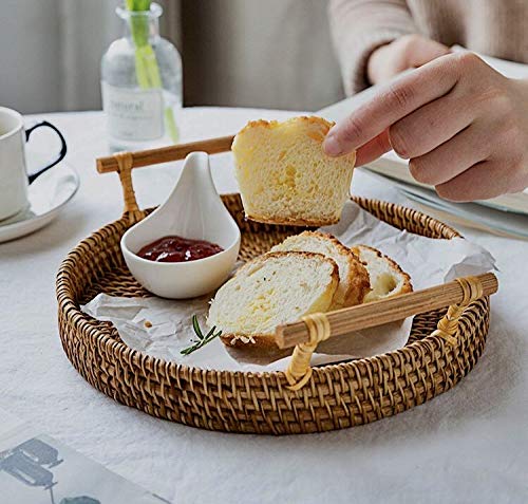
Need depth of the bread held in hand seen at (x=290, y=172) from the camera. A rough figure will do. Answer in a sentence.
The bread held in hand seen at (x=290, y=172) sits about 87 cm away.

How far back from the lens is the slice of bread seen at (x=271, y=296)? A rough figure will do. Tell me briefly.
Approximately 83 cm.

Pixel (x=233, y=243) — depth? A rough figure will do. Answer in a sentence.
I'd estimate 90 cm.

What's the straight distance from the woven rattan basket seen at (x=260, y=391) over to pixel (x=508, y=153)? A rough figure will do. Tell me briefly.
roughly 20 cm

Of the white ceramic dish seen at (x=186, y=223) and the woven rattan basket, which has the smaller depth? Answer in a sentence.
Pretty sure it's the woven rattan basket.

Can you measure the white parchment paper seen at (x=342, y=348) to the slice of bread seen at (x=271, y=296)? A rough figure will do. Tell me briefly.
approx 5 cm

How far off is the white parchment paper from whoever took this picture? A rough figure will do. Tell me briefly.
Approximately 81 cm.

